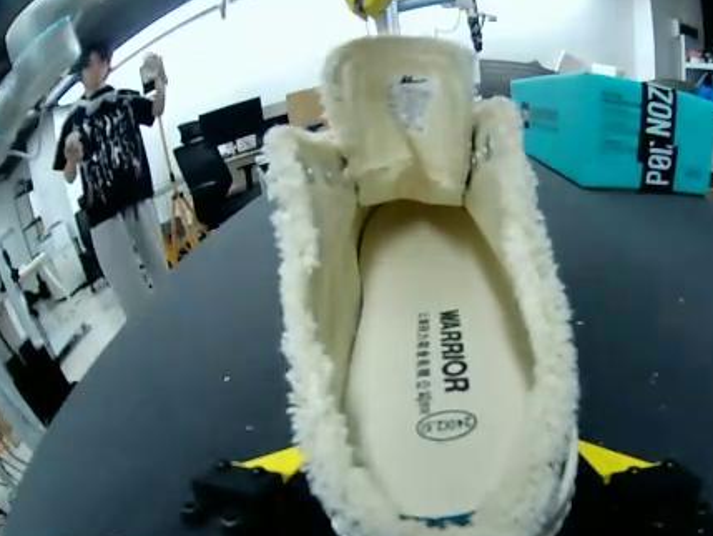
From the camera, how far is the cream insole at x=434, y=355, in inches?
4.2 inches
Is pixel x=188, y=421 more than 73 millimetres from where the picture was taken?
yes
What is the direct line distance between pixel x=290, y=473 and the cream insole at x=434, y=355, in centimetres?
5.8 centimetres
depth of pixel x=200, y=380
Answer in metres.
0.172 metres
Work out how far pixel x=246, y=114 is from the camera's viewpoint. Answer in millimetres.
2944 millimetres
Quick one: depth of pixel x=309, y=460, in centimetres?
6.5 centimetres
